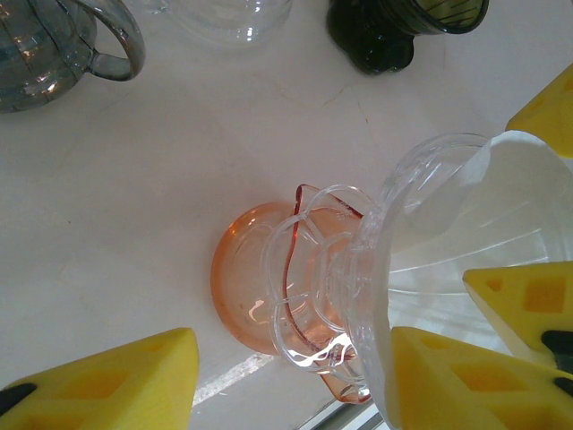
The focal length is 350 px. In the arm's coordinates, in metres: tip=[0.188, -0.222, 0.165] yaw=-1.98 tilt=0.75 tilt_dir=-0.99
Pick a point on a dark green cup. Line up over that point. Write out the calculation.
Dark green cup: pixel (394, 31)
Going straight down, the gripper lands at: (186, 303)
Gap right in the image ≈ 0.157 m
Gap up in the image ≈ 0.219 m
Image right, in the arm's axes = (cos(yaw), sin(yaw)) = (cos(-1.98), sin(-1.98)) = (-0.398, -0.917)
Image up, in the arm's axes = (-sin(yaw), cos(yaw)) = (0.917, -0.398)
Move = gap right · image right + gap up · image up = 0.157 · (-0.398, -0.917) + 0.219 · (0.917, -0.398) = (0.138, -0.231) m
Target = tip + move = (0.188, -0.222) + (0.138, -0.231) = (0.326, -0.453) m
Length of the move = √(0.138² + (-0.231)²) = 0.269 m
Lined up already (within 0.02 m)? 0.269 ≥ 0.02, so no
